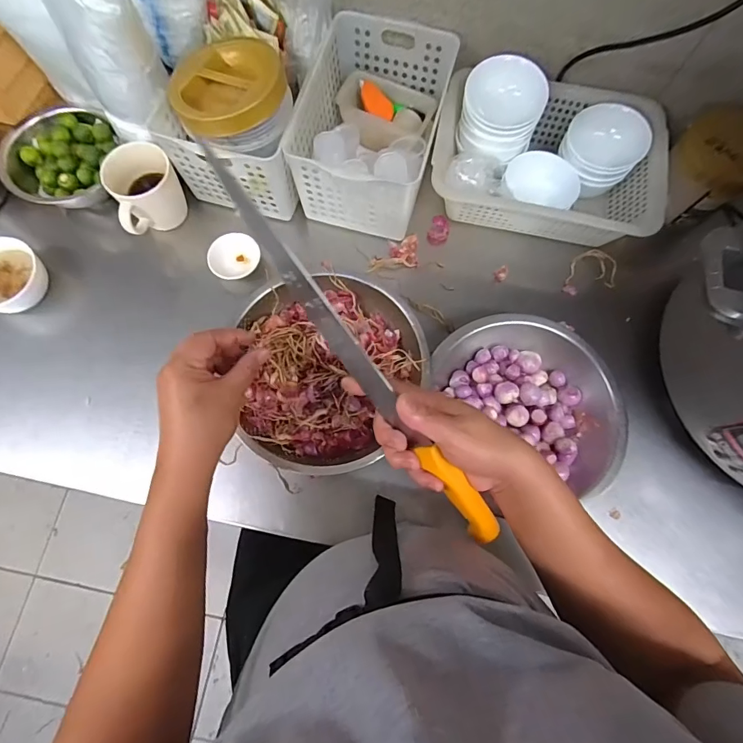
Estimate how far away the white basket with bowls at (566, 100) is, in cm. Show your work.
Edge pixels: (435, 140), (668, 181)
Actual size ≈ 34.8 cm
Size in the image = √((668 − 435)² + (181 − 140)²) = 237 px
Focal length ≈ 420 px
Depth = focal length × actual size / size in the image = 420 × 34.8 / 237 = 61.7 cm
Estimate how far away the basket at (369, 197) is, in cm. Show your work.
Edge pixels: (391, 19), (334, 226)
Actual size ≈ 31.7 cm
Size in the image = √((391 − 334)² + (226 − 19)²) = 215 px
Depth = focal length × actual size / size in the image = 420 × 31.7 / 215 = 61.9 cm
